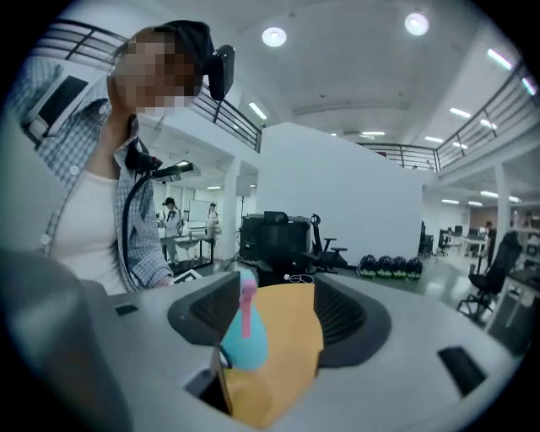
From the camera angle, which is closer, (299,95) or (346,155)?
(346,155)

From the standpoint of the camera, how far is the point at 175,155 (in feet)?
9.385

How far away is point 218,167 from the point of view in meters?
3.905

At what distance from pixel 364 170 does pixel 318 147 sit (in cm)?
116.3

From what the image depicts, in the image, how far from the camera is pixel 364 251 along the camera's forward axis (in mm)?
2174

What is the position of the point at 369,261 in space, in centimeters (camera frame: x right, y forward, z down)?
(181.2, 197.9, 92.6)

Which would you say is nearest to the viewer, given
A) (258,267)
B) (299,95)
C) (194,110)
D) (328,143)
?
(258,267)

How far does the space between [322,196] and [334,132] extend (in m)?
5.415

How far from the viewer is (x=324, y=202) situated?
101.95 inches

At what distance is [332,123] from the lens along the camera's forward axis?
5191 mm

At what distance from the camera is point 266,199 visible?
3271 millimetres

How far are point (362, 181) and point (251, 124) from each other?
336.0 centimetres

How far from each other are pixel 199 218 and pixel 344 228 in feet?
18.426

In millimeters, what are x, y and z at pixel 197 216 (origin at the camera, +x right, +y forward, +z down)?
(-3392, 5278, 161)

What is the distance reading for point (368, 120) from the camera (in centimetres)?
420.1

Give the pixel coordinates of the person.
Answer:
(93, 220)

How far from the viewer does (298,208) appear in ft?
9.348

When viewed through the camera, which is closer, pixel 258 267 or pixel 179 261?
pixel 258 267
